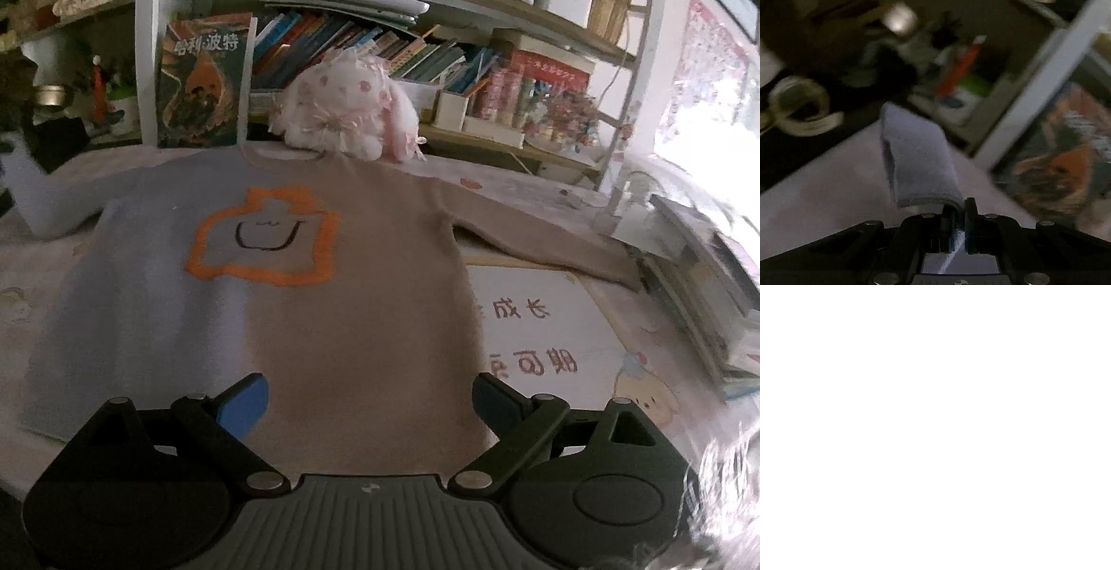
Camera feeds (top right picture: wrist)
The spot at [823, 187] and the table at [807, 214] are 4.3 centimeters apart.
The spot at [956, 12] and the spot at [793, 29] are 47.1 centimeters apart.
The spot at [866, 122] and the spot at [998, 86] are 26.0 centimeters apart.
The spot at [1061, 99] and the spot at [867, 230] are 39.2 centimeters apart.
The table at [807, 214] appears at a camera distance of 22.7 centimeters.
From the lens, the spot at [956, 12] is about 61.7 centimeters away.
